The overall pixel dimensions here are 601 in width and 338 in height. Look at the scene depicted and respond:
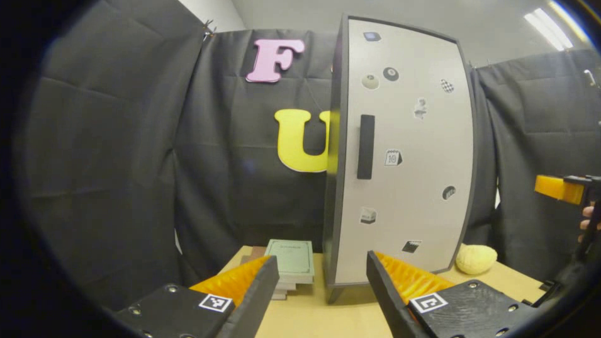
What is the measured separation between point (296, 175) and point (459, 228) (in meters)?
0.71

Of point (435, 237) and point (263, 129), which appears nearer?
point (435, 237)

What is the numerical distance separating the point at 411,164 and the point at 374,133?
0.12m

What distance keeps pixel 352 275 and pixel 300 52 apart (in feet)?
3.81

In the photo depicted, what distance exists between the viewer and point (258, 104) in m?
0.93

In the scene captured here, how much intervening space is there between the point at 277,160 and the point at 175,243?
75.4 centimetres

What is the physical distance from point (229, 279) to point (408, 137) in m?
0.46

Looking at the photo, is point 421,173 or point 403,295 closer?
point 403,295

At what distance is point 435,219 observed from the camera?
0.42 m

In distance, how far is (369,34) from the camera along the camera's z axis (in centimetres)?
40.6

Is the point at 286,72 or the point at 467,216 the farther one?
the point at 286,72

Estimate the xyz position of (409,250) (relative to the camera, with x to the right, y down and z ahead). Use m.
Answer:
(0.280, 0.253, 0.437)

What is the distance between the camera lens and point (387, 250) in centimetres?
44.1

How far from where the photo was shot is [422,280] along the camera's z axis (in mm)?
90

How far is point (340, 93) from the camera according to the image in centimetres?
43.5

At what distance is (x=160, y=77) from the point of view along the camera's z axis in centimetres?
71.4

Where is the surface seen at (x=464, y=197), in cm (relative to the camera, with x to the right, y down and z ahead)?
(43.5, 9.9, 40.6)

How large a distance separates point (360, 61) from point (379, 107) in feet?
0.47

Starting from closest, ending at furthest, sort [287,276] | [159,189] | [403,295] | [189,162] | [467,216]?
[403,295] → [467,216] → [287,276] → [159,189] → [189,162]

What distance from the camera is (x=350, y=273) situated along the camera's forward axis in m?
0.46

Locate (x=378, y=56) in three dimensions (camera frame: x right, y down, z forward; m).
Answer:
(0.191, -0.321, 0.407)

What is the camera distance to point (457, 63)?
384 millimetres

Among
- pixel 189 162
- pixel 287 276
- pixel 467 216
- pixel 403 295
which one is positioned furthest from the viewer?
pixel 189 162
